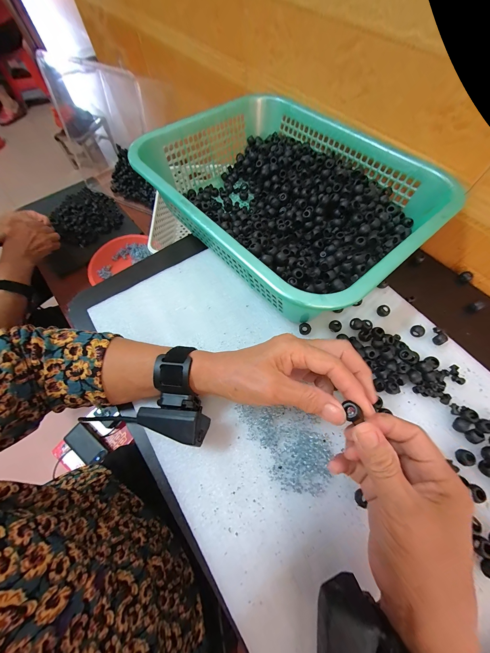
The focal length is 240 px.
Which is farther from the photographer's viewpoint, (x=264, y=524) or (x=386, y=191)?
(x=386, y=191)

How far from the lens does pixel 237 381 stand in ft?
0.687

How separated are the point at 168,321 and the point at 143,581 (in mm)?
301

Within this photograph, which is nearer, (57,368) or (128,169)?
(57,368)

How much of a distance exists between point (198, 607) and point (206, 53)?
1371 millimetres

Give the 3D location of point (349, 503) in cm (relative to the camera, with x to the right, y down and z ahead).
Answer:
(10.4, 17.6, 23.8)

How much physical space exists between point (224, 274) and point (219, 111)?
29.5 centimetres

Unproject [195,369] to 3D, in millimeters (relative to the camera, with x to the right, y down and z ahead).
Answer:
(-47, 42, 230)

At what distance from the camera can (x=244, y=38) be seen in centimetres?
80.5

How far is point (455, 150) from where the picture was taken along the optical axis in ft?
0.993

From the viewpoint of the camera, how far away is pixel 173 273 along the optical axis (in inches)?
14.37

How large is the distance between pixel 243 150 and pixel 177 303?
1.127 feet

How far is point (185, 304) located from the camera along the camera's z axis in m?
0.340

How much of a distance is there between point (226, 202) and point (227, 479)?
0.413 m

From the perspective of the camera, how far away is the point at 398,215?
0.354 metres

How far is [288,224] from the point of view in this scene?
0.374 metres

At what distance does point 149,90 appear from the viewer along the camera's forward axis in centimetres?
65.0

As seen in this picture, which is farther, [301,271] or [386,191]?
[386,191]

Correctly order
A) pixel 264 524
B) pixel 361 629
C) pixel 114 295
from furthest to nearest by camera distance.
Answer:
pixel 114 295, pixel 264 524, pixel 361 629

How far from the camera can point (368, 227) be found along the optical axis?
0.323 metres

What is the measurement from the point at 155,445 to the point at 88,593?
0.121 meters

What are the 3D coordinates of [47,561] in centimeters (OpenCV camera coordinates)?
(-15.5, 18.4, 18.8)

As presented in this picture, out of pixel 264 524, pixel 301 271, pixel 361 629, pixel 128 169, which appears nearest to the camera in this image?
pixel 361 629
